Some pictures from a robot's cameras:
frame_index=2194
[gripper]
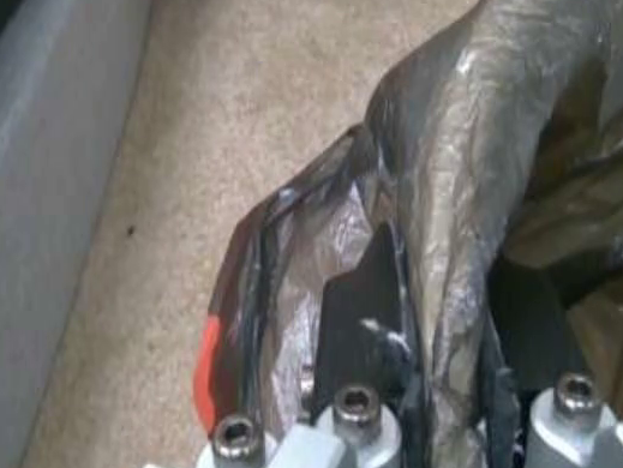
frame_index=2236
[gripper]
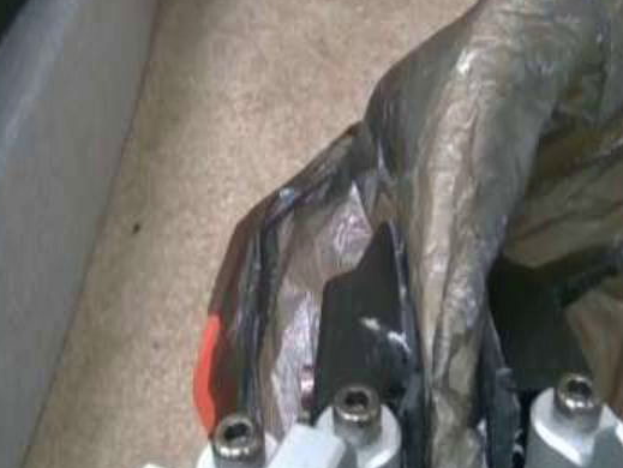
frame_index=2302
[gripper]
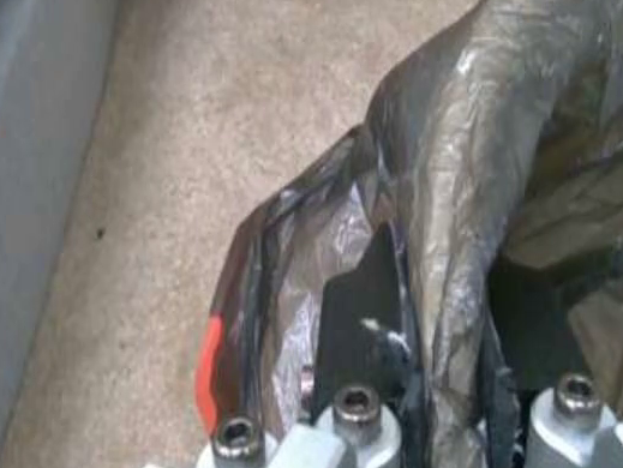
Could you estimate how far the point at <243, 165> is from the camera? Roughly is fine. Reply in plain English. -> The point at <243, 165> sits about 685 mm away.
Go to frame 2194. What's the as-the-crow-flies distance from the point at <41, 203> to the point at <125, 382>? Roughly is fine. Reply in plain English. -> 137 mm or so.
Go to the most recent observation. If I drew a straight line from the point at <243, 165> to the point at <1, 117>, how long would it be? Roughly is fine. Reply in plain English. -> It's about 254 mm.
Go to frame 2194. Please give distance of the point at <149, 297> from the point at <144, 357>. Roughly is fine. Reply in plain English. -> Around 52 mm, point to point.
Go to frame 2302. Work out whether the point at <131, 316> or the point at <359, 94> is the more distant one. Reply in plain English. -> Looks like the point at <359, 94>.
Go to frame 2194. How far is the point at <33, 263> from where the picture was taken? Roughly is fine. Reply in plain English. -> The camera is 501 mm from the point at <33, 263>.
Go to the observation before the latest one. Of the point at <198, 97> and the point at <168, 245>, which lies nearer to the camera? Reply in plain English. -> That would be the point at <168, 245>.
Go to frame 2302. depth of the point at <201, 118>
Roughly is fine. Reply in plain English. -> The depth is 728 mm.
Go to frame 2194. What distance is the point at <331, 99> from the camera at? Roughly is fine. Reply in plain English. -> Roughly 737 mm.
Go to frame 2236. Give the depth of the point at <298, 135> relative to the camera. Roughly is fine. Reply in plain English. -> Somewhere near 700 mm.
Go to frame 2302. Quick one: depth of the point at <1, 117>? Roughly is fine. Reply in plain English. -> Roughly 504 mm from the viewpoint.
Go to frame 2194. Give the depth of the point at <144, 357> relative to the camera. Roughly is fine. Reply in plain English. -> It's about 553 mm away.
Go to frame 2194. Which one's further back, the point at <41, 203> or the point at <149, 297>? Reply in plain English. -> Probably the point at <149, 297>.
